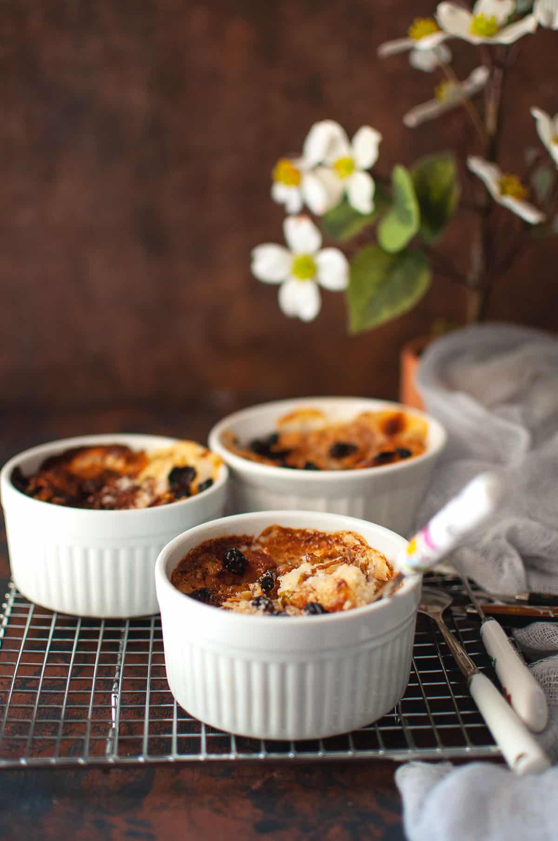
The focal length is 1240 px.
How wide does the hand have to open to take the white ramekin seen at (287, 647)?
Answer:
8.6 cm
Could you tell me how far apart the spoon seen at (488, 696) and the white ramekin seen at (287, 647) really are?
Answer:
7.6 cm
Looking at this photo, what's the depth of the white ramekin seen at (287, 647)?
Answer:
42.1 cm
